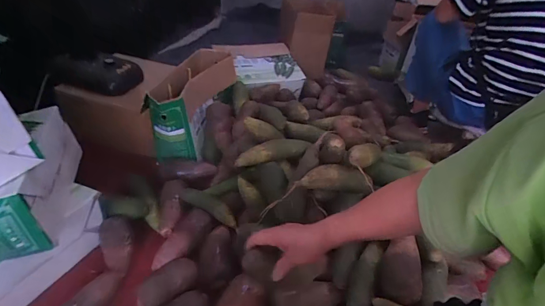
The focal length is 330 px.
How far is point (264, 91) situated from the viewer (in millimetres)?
1290

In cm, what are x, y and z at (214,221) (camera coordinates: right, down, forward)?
(-14.4, 17.0, 82.2)

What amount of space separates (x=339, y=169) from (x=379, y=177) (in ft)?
0.57

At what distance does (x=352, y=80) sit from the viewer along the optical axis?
1458mm

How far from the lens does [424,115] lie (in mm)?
1390

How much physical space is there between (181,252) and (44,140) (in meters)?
0.40

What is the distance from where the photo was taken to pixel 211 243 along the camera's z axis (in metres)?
0.79

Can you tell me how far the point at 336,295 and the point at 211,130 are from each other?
0.64m

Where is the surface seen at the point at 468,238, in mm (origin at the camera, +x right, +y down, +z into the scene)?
(178, 78, 302)

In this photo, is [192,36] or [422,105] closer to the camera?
[422,105]

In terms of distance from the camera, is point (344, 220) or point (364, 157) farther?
point (364, 157)

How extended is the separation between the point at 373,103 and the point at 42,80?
4.101ft

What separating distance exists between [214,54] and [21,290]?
2.884 feet

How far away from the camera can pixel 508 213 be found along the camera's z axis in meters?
0.23

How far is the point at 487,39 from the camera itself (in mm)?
988

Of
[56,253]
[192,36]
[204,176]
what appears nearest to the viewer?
[56,253]

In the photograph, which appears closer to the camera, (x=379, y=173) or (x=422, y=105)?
(x=379, y=173)

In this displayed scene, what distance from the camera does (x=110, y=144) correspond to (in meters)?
1.14

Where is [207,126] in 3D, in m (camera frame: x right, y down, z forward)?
(-0.214, -0.086, 1.090)

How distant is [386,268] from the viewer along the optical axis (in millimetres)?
672

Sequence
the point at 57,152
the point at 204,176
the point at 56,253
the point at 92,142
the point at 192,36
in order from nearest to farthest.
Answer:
the point at 56,253 → the point at 57,152 → the point at 204,176 → the point at 92,142 → the point at 192,36

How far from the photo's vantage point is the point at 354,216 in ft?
1.57

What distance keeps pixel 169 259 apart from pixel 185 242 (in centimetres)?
5.1
